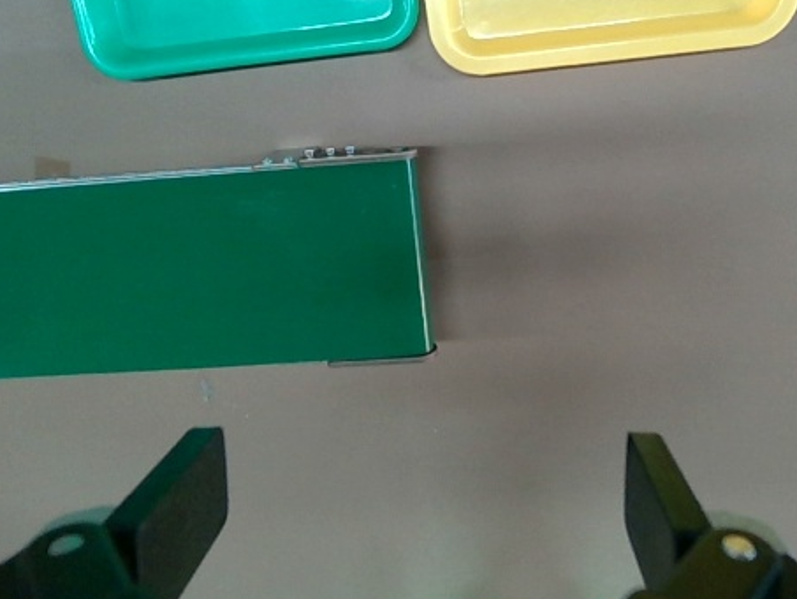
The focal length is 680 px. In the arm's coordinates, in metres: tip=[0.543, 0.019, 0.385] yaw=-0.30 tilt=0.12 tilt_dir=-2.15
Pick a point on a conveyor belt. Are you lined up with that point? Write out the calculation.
Conveyor belt: pixel (164, 272)
Where the gripper would land: (475, 164)
Offset right in the image ≈ -0.228 m
Offset up in the image ≈ -0.066 m
Image right, in the arm's axes = (cos(yaw), sin(yaw)) = (cos(-0.30), sin(-0.30)) = (0.955, -0.296)
Image up, in the arm's axes = (-sin(yaw), cos(yaw)) = (0.296, 0.955)
Move = offset right · image right + offset up · image up = -0.228 · (0.955, -0.296) + (-0.066) · (0.296, 0.955) = (-0.237, 0.004) m
New position = tip + move = (0.543, 0.019) + (-0.237, 0.004) = (0.306, 0.023) m
Length of the move = √((-0.237)² + 0.004²) = 0.237 m
Lined up (within 0.02 m)? 0.237 ≥ 0.02, so no
